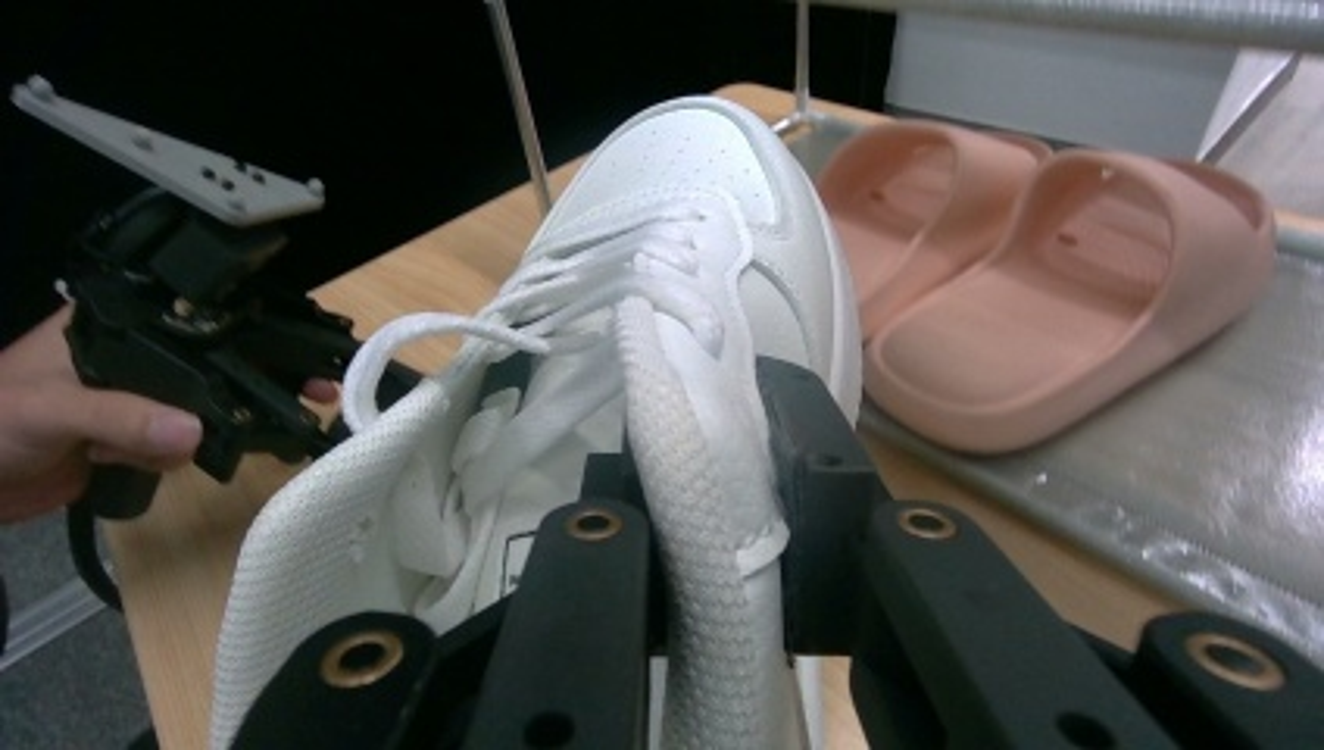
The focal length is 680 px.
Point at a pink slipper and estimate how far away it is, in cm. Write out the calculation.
Pixel: (1128, 267)
Edge pixels: (1006, 238), (1144, 374)
Span in pixels = √((1144 − 1006)² + (374 − 238)²) = 194 px
Physical span ≈ 9.2 cm
Distance from the camera = focal length × physical span ÷ span in pixels = 680 × 9.2 ÷ 194 = 32.2 cm
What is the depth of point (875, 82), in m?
1.716
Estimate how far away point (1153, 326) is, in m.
0.293
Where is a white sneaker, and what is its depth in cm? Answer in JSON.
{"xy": [682, 276], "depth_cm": 12.9}
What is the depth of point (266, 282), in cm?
28.6
